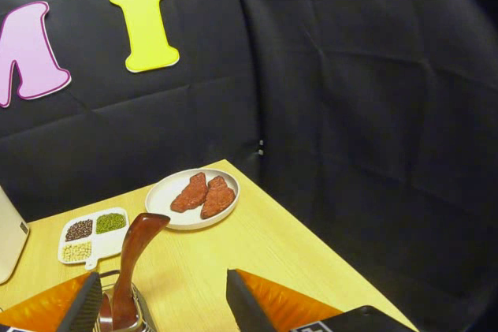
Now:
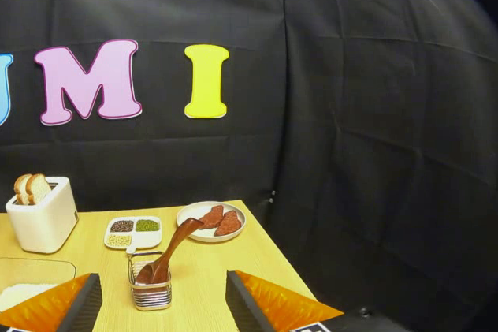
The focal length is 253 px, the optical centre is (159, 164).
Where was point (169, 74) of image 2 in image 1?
[95, 28]
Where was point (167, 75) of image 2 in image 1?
[93, 30]
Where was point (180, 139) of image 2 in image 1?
[129, 101]
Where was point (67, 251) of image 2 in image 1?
[20, 277]
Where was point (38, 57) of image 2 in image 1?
out of view
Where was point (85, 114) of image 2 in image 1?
[5, 102]
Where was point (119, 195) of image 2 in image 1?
[77, 187]
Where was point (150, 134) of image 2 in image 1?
[90, 104]
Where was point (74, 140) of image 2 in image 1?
[1, 137]
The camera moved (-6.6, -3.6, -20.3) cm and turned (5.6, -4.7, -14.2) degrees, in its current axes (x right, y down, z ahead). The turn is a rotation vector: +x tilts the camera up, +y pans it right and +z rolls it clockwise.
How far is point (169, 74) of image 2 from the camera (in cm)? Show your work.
Same point in image 1: (95, 28)
Lens distortion: too large to triangulate
Estimated depth ≈ 82.6 cm
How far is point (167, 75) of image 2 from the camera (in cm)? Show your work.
Same point in image 1: (93, 30)
Lens distortion: too large to triangulate
Estimated depth ≈ 82.7 cm
